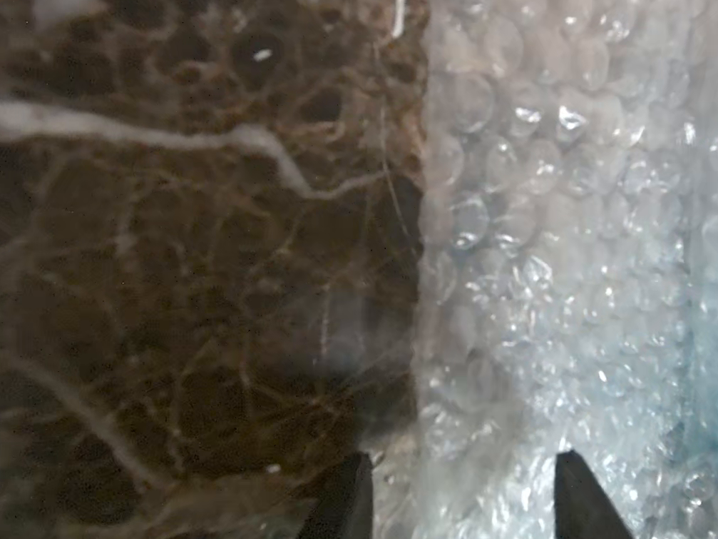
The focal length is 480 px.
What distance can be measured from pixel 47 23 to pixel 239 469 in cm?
7.2

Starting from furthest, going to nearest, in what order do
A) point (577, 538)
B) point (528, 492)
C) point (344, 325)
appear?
point (528, 492)
point (344, 325)
point (577, 538)

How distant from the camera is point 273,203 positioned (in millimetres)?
85

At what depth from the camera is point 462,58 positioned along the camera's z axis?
0.085 metres

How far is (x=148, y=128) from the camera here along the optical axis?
7.7 centimetres

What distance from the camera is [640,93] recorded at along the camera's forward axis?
0.095 meters

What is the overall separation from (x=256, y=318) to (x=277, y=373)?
11mm

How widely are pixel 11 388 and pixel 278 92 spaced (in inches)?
2.17

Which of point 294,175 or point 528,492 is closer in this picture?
point 294,175

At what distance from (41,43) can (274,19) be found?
3.0 cm

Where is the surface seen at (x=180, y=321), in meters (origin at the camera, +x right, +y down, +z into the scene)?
(-0.027, 0.007, 0.086)

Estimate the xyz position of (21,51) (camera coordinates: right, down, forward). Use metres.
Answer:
(-0.043, -0.027, 0.071)

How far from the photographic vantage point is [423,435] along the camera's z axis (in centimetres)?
10.7

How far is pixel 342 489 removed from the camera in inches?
3.44

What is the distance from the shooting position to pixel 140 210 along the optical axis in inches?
3.14

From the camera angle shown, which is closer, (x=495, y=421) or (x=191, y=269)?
(x=191, y=269)

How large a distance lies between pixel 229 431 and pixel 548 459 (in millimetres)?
77

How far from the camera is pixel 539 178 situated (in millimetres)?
97

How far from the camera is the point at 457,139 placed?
0.090 metres

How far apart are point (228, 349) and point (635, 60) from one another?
9.9cm

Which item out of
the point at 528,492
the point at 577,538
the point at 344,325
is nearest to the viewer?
the point at 577,538

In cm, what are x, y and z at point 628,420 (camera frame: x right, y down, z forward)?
(7.4, 3.9, 12.3)
